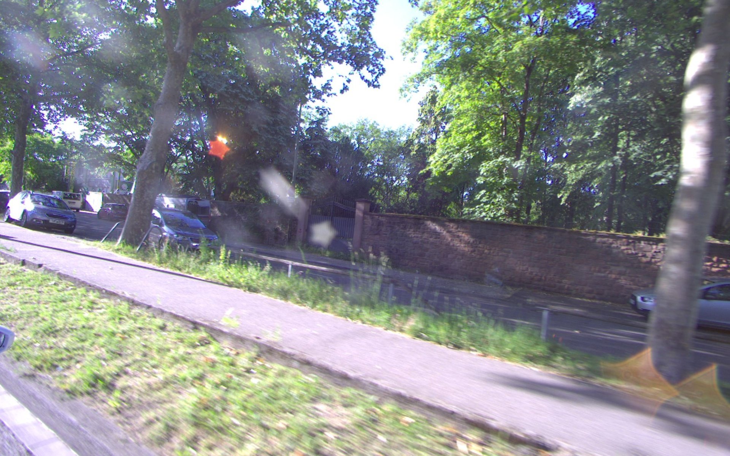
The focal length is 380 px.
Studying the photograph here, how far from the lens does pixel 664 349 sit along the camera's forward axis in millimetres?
4361

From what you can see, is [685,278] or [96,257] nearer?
[685,278]

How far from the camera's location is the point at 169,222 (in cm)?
1480

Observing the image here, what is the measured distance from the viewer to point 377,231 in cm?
1934

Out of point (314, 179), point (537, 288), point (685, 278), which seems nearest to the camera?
point (685, 278)

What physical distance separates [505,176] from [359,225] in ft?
24.9

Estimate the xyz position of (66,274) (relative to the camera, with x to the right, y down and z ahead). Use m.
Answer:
(-4.70, 0.55, 5.88)

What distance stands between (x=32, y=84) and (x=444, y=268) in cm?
1864

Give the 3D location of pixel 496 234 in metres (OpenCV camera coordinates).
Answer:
(5.51, -0.15, 15.97)

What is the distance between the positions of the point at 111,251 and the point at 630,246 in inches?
665

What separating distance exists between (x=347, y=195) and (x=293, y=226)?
10697 mm

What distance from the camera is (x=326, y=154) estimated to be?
32.1 meters

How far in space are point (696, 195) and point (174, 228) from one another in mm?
13465

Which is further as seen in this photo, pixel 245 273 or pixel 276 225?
pixel 276 225

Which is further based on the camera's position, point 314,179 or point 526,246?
point 314,179

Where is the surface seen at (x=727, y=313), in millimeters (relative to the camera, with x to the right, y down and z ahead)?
(9952, 2001, 10335)

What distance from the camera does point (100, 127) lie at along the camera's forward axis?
33179mm

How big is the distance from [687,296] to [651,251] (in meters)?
11.2

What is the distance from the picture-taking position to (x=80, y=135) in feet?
116

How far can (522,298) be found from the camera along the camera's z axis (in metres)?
13.3

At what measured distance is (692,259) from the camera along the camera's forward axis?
169 inches

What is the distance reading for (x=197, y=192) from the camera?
3203 cm

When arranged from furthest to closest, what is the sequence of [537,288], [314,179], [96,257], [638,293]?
[314,179] → [537,288] → [638,293] → [96,257]
